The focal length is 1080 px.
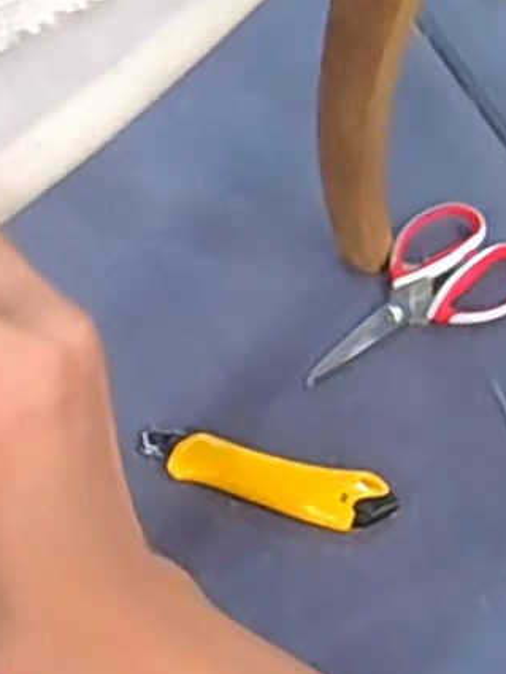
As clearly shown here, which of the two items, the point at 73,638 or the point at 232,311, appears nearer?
the point at 73,638

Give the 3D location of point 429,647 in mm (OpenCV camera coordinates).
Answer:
(100, 177, 616)

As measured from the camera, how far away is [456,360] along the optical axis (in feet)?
2.421

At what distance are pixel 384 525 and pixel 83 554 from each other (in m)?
0.414

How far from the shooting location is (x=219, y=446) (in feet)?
2.184

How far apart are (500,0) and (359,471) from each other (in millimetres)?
505

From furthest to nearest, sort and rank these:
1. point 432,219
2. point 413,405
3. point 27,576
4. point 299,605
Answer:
point 432,219 → point 413,405 → point 299,605 → point 27,576

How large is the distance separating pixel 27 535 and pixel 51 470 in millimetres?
17

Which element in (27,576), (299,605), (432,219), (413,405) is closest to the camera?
(27,576)

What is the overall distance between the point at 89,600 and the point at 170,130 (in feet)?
1.960

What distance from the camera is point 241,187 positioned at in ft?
2.733

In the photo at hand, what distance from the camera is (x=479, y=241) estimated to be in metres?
0.786

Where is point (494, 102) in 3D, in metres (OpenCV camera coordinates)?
(0.202, -0.196, 0.897)

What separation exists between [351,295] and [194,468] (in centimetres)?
19.1

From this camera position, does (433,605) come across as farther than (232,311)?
No

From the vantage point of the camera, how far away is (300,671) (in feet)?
1.137

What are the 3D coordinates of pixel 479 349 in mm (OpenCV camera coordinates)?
(157, 9, 742)

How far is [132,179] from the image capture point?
798mm

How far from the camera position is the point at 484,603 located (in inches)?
24.99

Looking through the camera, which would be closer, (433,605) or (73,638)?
(73,638)

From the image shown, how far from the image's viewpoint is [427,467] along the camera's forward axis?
0.684 metres

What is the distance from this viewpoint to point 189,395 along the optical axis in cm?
70.6

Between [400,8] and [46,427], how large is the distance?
40.4 cm
